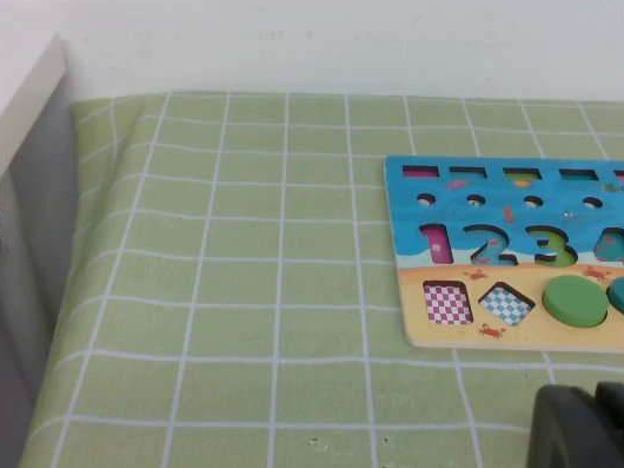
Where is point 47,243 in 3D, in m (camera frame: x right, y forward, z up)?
(-0.258, 0.706, -0.009)

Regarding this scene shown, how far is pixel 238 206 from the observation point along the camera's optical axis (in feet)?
1.567

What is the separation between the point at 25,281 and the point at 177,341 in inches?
13.36

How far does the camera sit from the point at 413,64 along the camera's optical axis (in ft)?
1.974

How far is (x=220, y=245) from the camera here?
44.5 centimetres

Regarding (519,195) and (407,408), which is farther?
(519,195)

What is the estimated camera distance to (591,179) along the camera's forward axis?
0.520 m

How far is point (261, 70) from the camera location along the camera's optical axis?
1.987 feet

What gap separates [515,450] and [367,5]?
1.223ft

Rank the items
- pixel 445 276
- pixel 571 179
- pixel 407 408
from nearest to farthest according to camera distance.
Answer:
pixel 407 408
pixel 445 276
pixel 571 179

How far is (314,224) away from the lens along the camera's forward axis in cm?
46.6

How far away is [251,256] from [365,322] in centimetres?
8.6

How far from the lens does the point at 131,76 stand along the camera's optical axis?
610mm

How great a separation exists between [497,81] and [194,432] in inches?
16.22

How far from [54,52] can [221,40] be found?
0.436 feet

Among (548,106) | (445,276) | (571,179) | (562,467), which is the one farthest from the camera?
(548,106)

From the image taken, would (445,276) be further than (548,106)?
No

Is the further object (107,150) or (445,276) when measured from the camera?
(107,150)

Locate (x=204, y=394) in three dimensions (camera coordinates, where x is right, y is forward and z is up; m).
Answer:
(-0.053, 0.353, -0.079)

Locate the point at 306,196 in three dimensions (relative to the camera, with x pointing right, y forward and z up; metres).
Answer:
(-0.004, 0.491, 0.026)

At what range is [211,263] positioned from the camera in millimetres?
431

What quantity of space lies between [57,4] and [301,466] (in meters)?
0.429

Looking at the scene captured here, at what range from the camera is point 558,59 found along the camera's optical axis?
600 mm
